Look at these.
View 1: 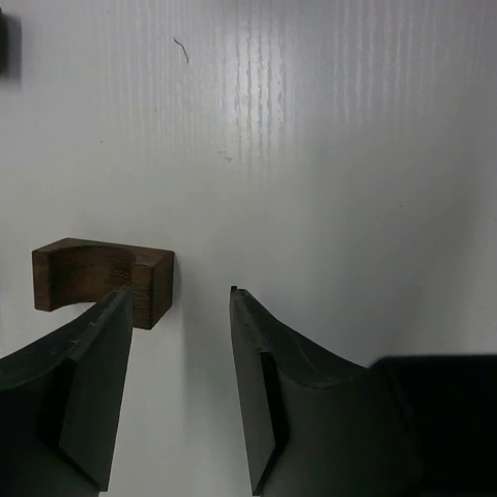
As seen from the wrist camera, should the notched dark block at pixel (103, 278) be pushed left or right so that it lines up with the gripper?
right
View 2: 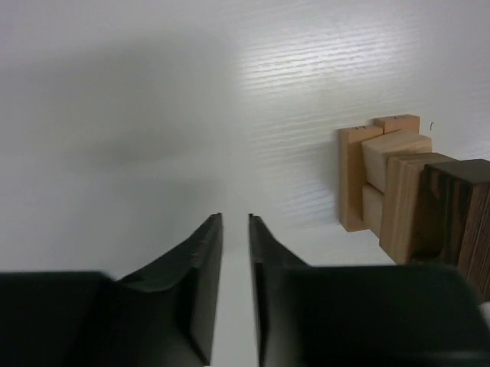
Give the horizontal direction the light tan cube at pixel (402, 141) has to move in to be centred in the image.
left
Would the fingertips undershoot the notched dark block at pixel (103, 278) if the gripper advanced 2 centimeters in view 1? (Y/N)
Y
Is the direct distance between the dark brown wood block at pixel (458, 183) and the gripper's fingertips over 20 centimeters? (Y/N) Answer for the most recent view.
N
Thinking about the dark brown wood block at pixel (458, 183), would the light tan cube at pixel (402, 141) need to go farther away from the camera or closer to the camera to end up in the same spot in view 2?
closer
